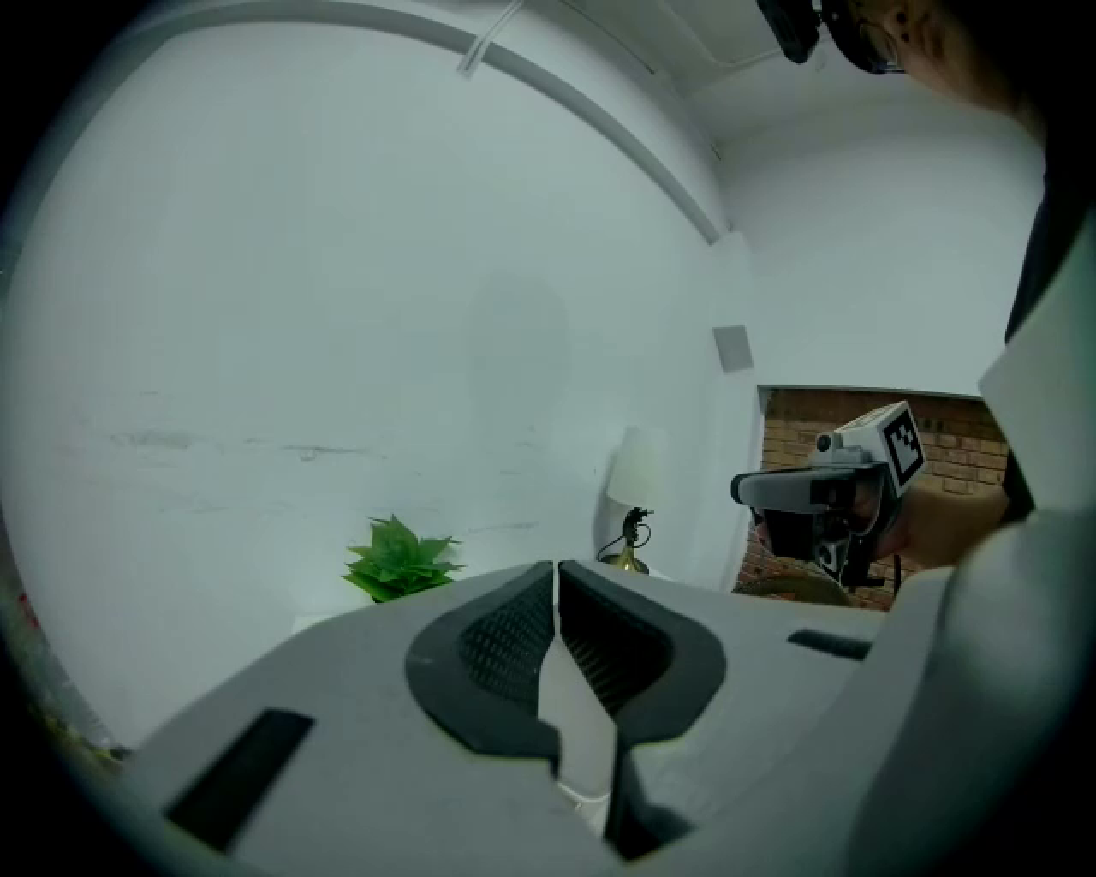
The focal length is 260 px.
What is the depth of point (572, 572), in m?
0.094
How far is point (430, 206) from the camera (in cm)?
35.6
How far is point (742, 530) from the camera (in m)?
1.090
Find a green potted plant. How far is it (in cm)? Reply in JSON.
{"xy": [398, 564], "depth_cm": 31.3}
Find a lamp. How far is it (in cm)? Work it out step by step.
Position in the image: (637, 466)
Endpoints: (607, 494), (659, 503)
Size in pixels = sqrt((659 - 607)**2 + (503 - 494)**2) = 53 px
True size ~ 12.0 cm
Distance = focal length * true size / size in pixels = 260 * 12.0 / 53 = 58.9 cm
